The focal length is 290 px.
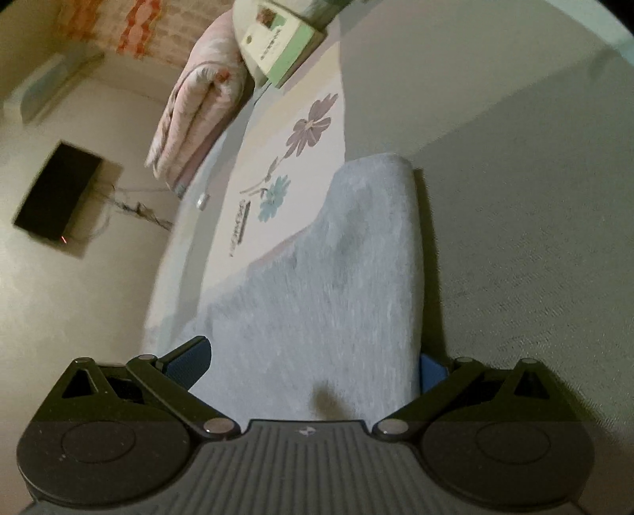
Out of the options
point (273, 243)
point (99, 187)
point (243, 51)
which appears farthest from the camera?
point (99, 187)

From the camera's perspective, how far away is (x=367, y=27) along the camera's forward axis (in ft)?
1.013

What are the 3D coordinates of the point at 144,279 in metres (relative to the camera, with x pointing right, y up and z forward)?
(-1.068, -0.044, 1.712)

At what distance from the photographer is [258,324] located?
233 mm

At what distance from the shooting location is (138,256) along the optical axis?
1731 millimetres

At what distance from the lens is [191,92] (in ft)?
2.625

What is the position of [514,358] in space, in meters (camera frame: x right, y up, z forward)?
(0.085, -0.036, 0.096)

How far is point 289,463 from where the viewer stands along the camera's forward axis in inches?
1.83

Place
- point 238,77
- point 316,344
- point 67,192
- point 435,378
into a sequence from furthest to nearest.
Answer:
point 67,192 → point 238,77 → point 316,344 → point 435,378

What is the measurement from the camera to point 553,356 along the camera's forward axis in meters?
0.082

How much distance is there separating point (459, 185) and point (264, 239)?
0.795 ft

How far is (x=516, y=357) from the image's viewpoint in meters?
0.096

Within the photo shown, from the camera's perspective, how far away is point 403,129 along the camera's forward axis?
0.643ft

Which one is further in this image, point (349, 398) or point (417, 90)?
point (417, 90)

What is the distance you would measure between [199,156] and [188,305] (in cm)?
87.4

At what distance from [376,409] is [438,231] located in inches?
3.86

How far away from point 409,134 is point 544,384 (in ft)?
0.609

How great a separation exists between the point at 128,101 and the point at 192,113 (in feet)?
5.829

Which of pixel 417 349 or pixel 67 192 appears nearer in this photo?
pixel 417 349

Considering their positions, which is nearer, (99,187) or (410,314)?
(410,314)

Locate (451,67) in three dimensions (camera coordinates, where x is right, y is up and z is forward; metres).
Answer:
(0.111, 0.158, 0.166)

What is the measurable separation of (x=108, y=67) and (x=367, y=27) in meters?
2.942

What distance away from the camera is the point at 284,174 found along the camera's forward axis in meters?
0.363
